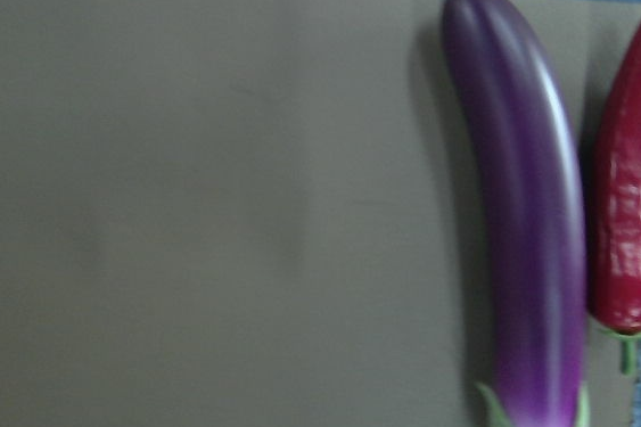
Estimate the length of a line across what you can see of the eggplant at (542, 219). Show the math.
Real span ≈ 4.0 cm
Opposite edges: (487, 226), (583, 215)
Span in the image = √((583 − 487)² + (226 − 215)²) = 97 px
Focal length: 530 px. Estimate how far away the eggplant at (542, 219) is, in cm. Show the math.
Depth = focal length × real span ÷ span in the image = 530 × 4.0 ÷ 97 = 21.9 cm
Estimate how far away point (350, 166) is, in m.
0.264
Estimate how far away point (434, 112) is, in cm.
26.4
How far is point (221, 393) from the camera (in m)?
0.263
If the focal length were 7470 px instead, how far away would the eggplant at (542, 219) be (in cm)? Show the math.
Depth = focal length × real span ÷ span in the image = 7470 × 4.0 ÷ 97 = 308.0 cm
